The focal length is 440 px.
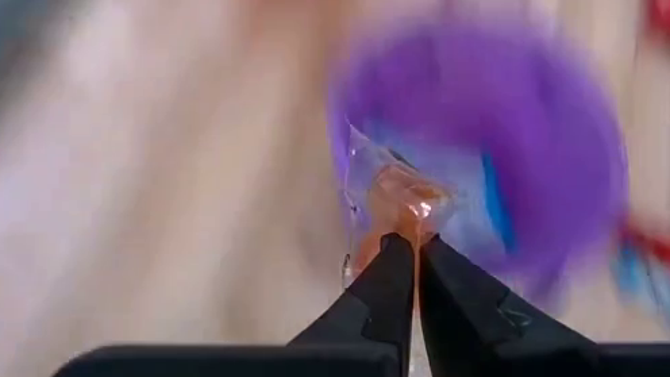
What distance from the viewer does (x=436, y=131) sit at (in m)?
0.362

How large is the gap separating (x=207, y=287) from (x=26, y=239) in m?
0.131

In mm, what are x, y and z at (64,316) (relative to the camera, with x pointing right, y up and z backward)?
(-183, -87, -315)

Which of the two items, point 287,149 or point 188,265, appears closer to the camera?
point 188,265

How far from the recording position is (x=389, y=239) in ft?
0.348

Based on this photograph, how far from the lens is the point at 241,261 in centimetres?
33.4

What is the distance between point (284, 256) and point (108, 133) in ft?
0.560

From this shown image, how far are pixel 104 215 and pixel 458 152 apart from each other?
0.277 m

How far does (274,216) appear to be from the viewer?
0.346 metres

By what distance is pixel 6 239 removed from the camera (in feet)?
1.078

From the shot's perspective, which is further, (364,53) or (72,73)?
(72,73)

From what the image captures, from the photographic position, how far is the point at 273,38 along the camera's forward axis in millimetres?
400

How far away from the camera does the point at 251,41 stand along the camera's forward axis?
39.7 cm

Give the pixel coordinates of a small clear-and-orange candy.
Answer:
(397, 193)

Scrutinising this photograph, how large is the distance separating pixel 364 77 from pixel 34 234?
25.9 cm

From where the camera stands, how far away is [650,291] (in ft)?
1.120

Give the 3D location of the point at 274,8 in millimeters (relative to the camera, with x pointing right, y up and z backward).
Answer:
(-55, 168, -410)

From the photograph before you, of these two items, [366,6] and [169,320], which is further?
[366,6]
